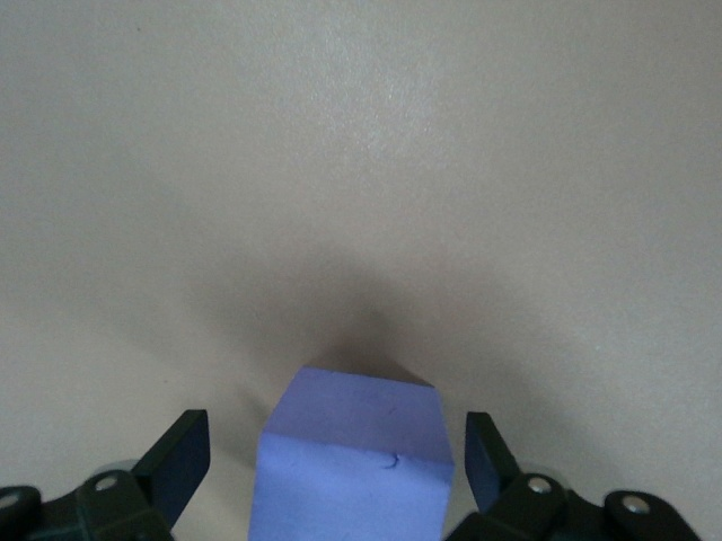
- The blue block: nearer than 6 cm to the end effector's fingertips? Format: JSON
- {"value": true}
